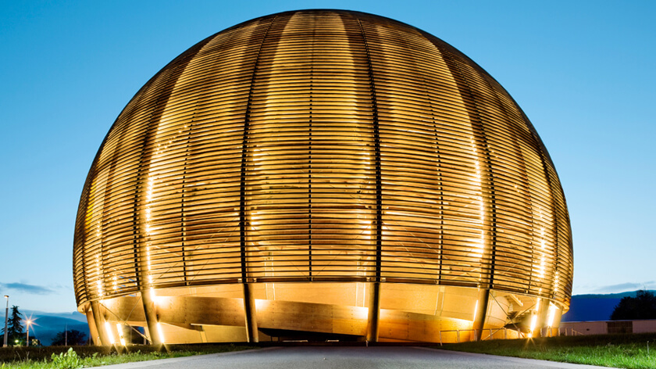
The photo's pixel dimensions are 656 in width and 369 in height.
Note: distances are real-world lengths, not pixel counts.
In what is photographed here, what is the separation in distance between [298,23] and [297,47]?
186 cm

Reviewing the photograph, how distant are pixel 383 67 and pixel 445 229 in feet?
16.8

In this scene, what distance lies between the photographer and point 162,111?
1739 cm

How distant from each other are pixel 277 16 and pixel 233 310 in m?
10.3

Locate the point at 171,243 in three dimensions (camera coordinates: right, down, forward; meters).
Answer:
(-4.14, 1.56, 15.36)

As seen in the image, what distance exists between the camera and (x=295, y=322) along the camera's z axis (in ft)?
51.8

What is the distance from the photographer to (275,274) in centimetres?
1473

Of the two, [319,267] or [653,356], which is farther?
[319,267]

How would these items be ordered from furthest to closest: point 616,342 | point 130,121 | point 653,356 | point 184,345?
point 130,121 → point 184,345 → point 616,342 → point 653,356

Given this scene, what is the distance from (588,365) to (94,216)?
1453 centimetres

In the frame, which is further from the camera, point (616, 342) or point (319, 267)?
point (319, 267)

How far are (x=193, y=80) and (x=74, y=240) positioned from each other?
23.3 ft

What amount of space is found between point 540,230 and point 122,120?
14.0 metres

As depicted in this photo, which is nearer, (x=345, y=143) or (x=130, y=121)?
(x=345, y=143)

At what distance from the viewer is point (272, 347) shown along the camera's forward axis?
13469 mm

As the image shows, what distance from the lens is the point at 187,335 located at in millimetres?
18422

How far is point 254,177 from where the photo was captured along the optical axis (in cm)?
1506

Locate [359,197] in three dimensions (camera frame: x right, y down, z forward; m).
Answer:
(0.80, 0.33, 14.72)

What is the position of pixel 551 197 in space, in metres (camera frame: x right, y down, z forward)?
(7.24, 0.42, 18.80)

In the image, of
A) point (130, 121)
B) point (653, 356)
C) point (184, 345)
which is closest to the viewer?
point (653, 356)

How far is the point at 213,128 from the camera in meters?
15.9

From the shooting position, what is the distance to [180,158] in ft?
52.1

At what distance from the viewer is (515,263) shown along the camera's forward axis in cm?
1641
